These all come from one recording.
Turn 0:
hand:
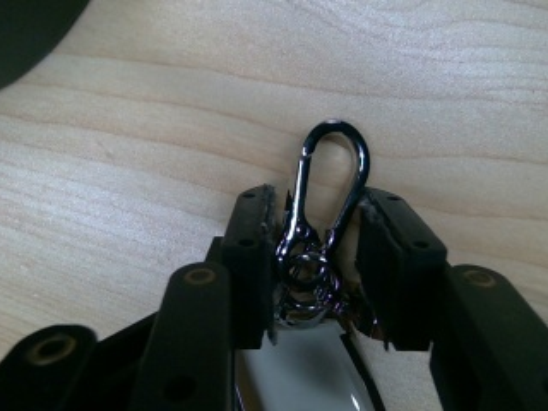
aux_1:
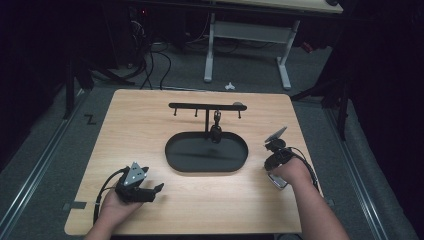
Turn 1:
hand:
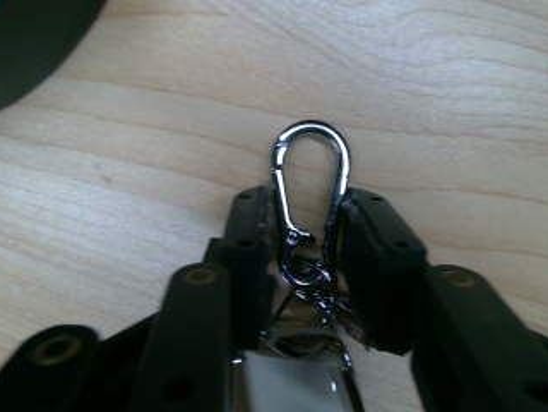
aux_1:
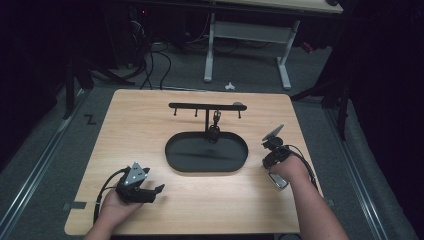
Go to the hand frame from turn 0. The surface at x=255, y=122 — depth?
It's roughly 105 millimeters from the lens.
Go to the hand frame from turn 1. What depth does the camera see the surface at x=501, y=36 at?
Depth: 101 millimeters.
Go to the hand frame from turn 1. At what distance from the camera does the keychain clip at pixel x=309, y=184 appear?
About 105 millimeters from the camera.
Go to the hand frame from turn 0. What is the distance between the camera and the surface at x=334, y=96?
The camera is 103 millimeters from the surface at x=334, y=96.
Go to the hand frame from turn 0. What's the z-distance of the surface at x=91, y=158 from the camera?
Depth: 108 millimeters.
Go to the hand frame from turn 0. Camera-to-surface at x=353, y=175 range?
106 millimeters, roughly.
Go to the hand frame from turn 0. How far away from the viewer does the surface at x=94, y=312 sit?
It's 115 millimeters away.
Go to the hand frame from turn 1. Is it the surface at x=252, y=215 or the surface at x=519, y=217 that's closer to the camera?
I'd say the surface at x=252, y=215.
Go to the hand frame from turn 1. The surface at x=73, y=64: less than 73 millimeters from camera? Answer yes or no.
no
